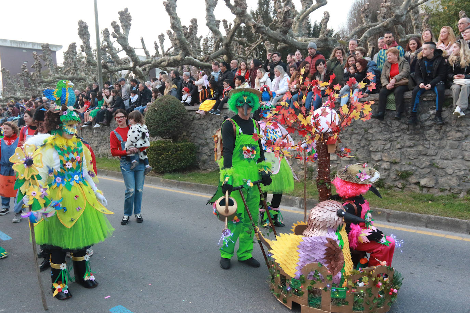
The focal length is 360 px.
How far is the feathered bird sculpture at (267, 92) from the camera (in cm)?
784.4
